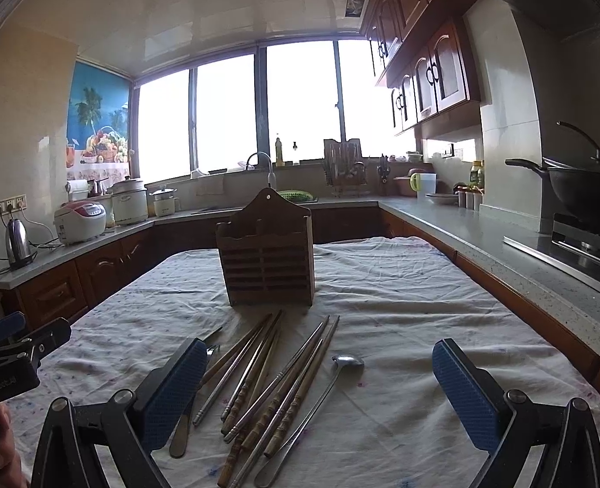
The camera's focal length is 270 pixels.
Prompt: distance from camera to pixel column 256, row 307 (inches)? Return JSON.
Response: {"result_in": 15.6}

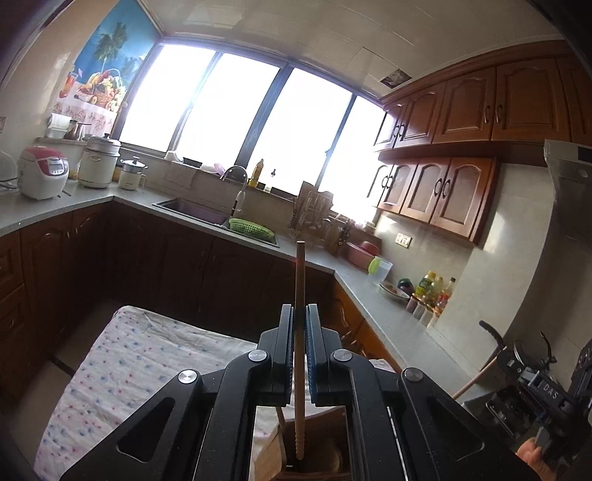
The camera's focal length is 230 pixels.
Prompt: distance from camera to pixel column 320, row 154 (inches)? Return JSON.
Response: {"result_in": 72.1}

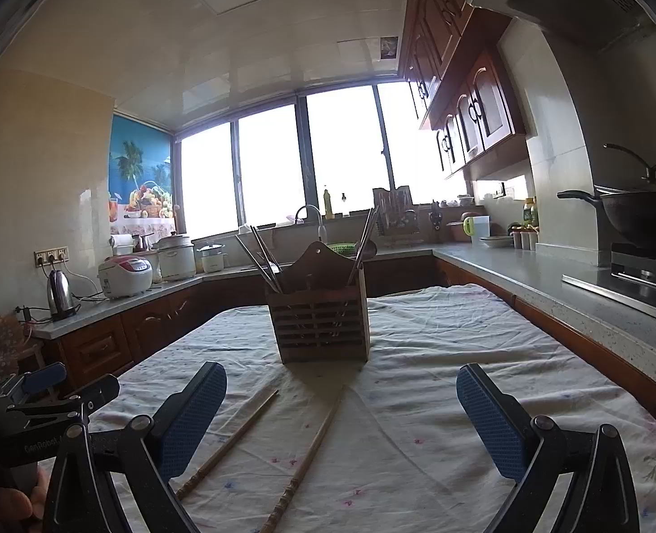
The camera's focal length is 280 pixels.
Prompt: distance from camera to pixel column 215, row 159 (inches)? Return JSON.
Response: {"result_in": 85.7}

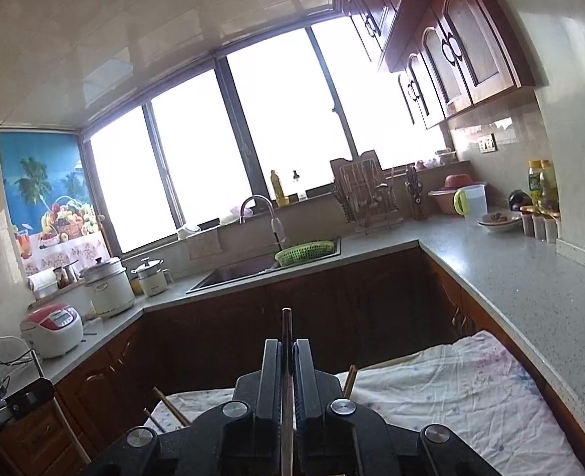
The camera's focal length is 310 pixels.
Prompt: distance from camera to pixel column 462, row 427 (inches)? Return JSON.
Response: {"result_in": 12.5}

